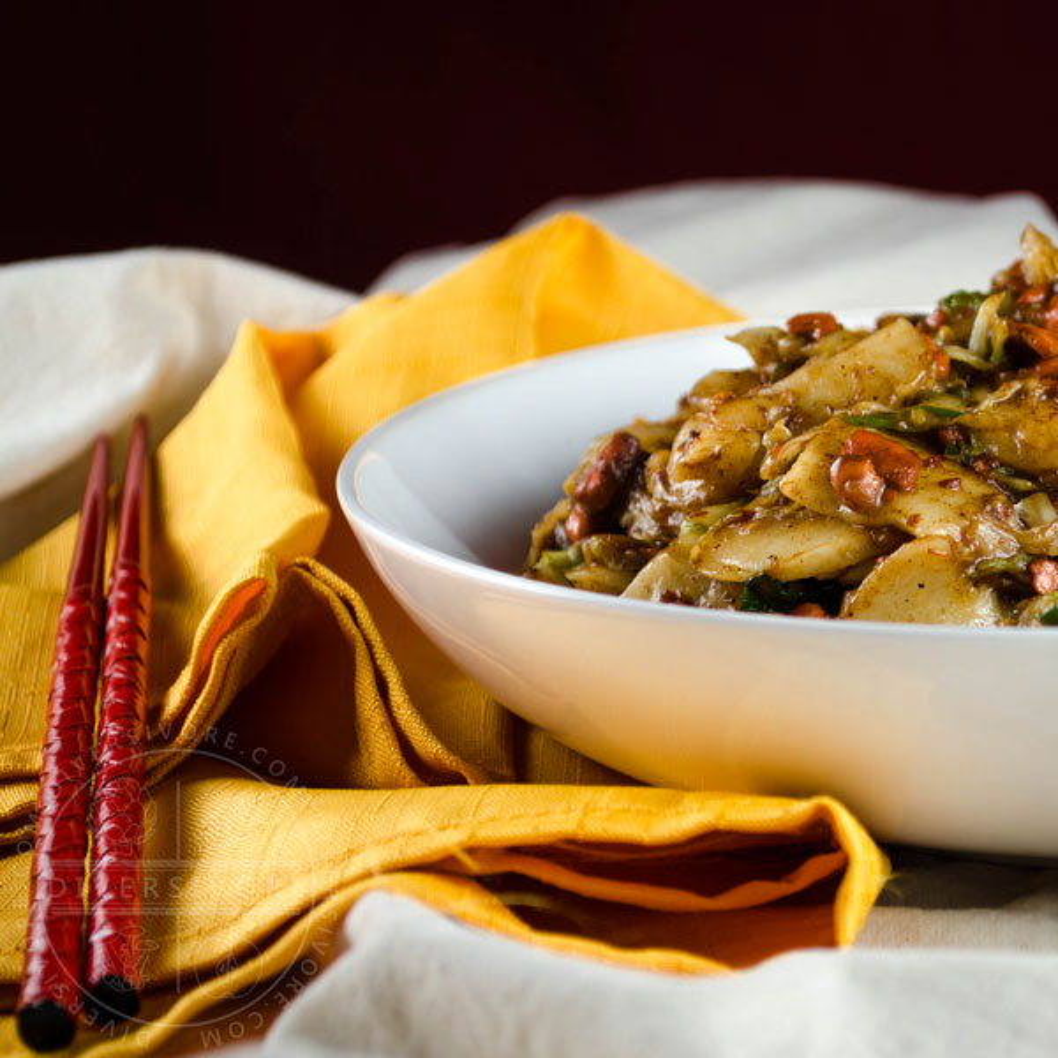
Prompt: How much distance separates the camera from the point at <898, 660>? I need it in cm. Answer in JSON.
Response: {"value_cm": 32.8}

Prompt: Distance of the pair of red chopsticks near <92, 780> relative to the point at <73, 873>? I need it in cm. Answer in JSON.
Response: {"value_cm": 2.7}

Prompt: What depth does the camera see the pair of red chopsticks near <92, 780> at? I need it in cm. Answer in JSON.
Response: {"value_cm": 38.2}

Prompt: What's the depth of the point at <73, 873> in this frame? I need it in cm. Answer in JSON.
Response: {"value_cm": 35.8}

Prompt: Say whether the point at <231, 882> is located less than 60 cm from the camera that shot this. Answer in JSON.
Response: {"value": true}

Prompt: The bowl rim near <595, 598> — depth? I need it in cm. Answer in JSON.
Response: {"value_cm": 34.7}

